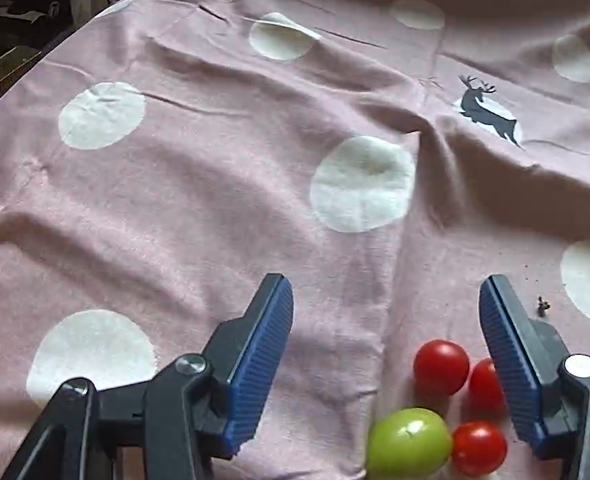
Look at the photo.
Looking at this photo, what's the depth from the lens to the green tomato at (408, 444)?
15.2 cm
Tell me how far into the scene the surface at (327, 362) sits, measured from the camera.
17.7 cm
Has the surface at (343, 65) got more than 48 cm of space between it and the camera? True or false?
false
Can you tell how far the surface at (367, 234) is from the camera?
21.7 cm
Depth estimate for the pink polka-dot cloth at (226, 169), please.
25.5 cm
